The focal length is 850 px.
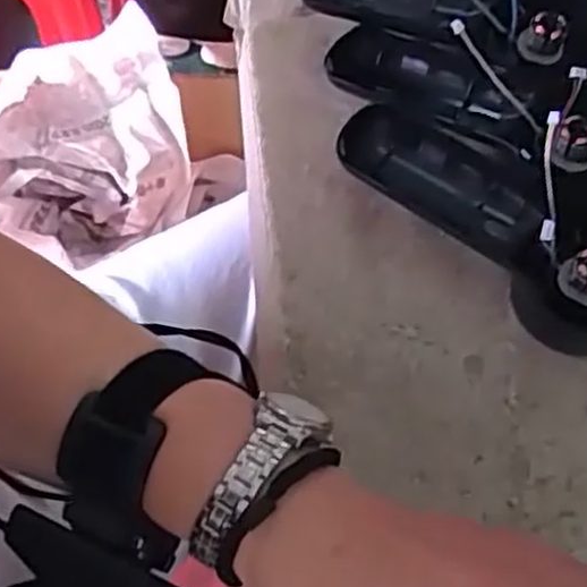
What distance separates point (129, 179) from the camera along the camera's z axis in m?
0.875

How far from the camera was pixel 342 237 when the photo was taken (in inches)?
15.20

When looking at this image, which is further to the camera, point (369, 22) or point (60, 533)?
point (369, 22)

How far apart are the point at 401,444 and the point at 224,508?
0.101m

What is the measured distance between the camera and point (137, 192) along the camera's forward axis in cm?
87.8

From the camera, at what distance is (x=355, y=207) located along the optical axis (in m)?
0.388

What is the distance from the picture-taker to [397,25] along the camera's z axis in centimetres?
41.5

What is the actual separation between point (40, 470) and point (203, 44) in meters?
1.100

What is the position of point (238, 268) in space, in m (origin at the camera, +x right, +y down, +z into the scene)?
(-0.036, -0.017, 0.555)

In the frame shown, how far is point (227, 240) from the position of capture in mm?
557

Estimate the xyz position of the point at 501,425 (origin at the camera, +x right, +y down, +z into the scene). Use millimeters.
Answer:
(87, 55, 355)

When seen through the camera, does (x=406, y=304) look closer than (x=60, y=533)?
No

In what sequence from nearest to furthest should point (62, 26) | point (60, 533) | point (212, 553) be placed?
point (212, 553) → point (60, 533) → point (62, 26)

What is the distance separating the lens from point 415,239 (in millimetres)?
386

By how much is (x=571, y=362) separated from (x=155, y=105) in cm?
61.0

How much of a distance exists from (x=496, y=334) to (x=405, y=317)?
4.1 cm

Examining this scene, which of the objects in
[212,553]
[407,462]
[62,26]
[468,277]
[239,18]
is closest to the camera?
[212,553]

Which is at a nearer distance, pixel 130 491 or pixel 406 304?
pixel 130 491

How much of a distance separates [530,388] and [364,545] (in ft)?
0.455

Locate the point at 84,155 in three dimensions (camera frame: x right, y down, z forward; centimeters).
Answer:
(-21.1, -13.9, 86.0)

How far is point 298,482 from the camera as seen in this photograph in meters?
0.279

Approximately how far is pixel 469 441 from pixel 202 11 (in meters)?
1.026

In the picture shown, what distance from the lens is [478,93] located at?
1.319 feet
